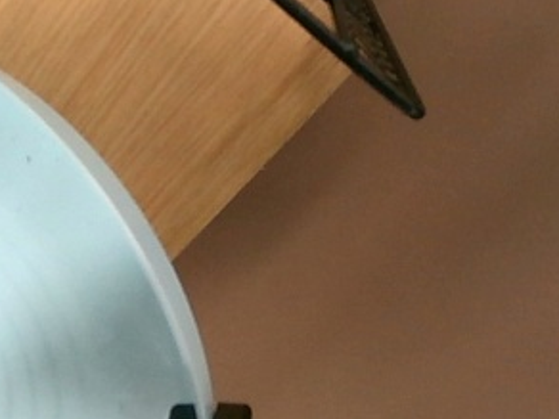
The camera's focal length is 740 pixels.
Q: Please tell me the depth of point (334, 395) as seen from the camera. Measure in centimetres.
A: 57.5
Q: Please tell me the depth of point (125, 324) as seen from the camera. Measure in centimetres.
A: 17.1
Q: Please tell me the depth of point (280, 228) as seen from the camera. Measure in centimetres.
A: 50.5
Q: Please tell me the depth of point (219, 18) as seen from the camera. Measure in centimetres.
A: 27.2
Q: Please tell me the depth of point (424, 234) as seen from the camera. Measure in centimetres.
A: 50.7
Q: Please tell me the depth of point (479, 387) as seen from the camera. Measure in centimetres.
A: 57.1
